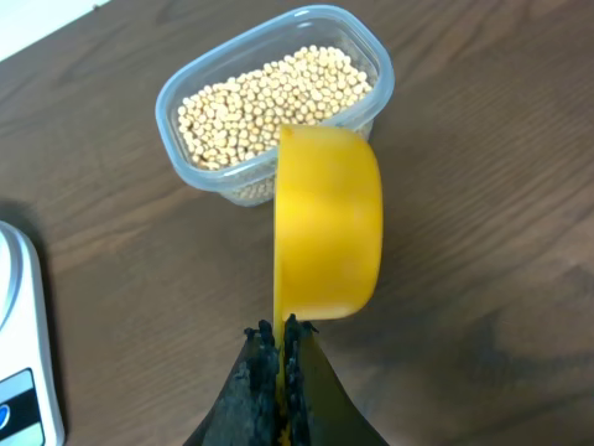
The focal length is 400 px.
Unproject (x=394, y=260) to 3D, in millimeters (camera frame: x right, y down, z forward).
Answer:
(66, 26, 279)

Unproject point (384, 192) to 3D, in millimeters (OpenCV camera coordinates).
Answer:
(64, -23, 303)

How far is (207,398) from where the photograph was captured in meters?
0.262

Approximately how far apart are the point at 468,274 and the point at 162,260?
0.729ft

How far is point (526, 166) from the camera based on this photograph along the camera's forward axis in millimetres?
290

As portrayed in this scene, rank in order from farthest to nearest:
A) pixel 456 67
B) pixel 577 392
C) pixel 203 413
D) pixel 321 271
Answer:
pixel 456 67, pixel 203 413, pixel 577 392, pixel 321 271

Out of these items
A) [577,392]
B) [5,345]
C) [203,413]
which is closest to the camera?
[577,392]

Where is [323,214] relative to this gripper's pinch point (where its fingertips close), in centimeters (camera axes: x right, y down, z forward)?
(1.3, -3.6, 0.8)

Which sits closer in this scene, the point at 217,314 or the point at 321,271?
the point at 321,271

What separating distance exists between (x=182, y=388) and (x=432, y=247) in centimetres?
19.4

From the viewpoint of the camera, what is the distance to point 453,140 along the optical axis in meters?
0.311

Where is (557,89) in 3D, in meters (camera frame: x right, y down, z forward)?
(0.195, -0.100, 0.313)

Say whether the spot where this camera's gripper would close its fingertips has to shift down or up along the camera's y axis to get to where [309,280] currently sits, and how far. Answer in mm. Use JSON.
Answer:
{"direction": "up", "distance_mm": 20}

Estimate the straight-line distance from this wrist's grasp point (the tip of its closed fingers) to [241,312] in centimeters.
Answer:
19.3

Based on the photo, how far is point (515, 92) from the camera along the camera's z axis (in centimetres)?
31.9

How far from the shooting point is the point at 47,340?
0.289 meters

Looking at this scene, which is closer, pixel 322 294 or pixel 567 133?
pixel 322 294

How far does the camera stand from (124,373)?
0.916 ft

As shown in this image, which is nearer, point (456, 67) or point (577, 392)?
point (577, 392)

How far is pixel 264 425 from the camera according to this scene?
0.204 feet

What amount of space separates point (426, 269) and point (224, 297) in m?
0.141

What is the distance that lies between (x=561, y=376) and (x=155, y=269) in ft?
0.903

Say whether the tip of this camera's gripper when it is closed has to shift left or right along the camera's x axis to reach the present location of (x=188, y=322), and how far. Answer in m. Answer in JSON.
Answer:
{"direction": "left", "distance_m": 0.072}

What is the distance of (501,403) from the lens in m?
0.232

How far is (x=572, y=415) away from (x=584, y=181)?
0.148 metres

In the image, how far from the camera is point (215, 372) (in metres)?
0.268

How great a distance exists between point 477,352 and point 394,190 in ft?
0.398
